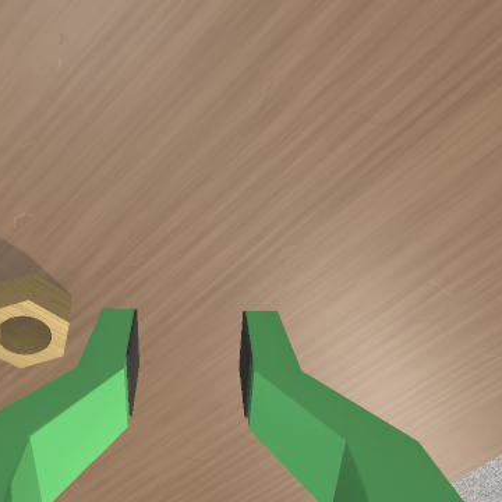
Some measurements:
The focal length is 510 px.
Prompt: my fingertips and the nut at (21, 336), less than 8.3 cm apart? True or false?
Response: False.

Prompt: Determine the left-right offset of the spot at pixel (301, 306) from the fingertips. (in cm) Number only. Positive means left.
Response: -6

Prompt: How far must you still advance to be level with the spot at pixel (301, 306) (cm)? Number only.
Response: 13

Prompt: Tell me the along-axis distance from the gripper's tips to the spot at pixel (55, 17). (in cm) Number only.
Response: 9

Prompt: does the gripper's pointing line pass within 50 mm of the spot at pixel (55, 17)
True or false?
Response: False.

